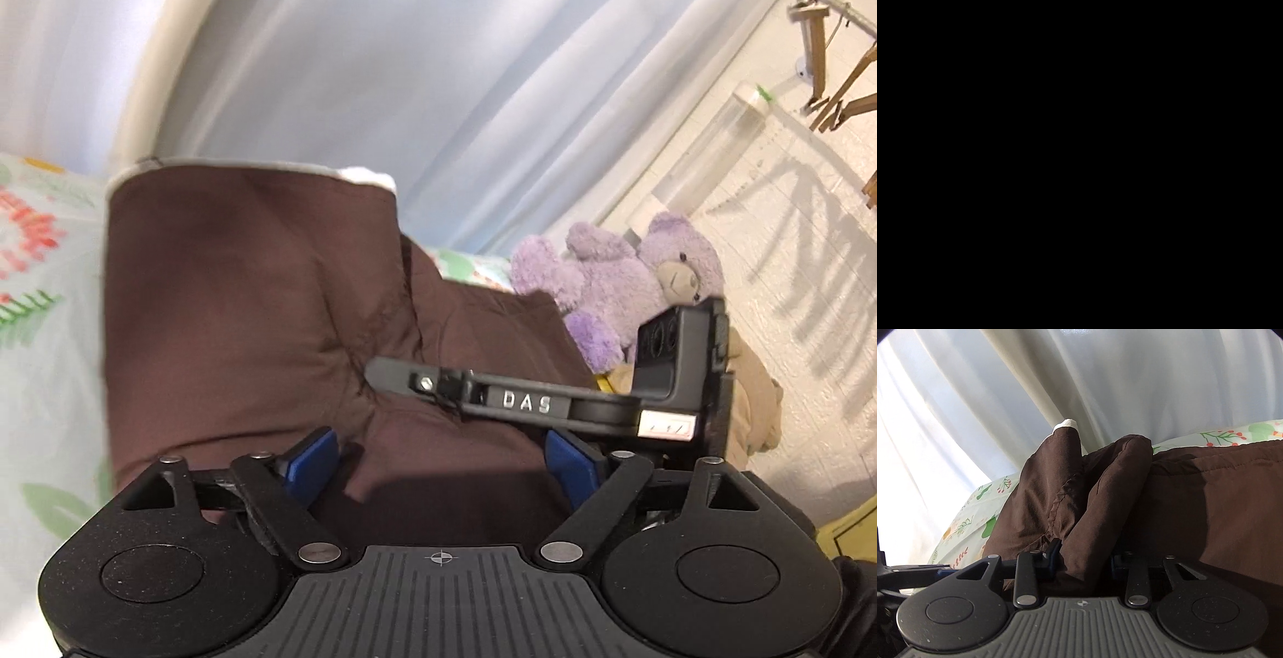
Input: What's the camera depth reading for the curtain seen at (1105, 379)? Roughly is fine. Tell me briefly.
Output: Approximately 15 inches.
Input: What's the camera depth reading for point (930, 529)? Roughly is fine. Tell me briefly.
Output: 27 inches or so.
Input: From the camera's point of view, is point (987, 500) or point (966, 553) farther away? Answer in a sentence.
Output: Point (987, 500) lies farther out.
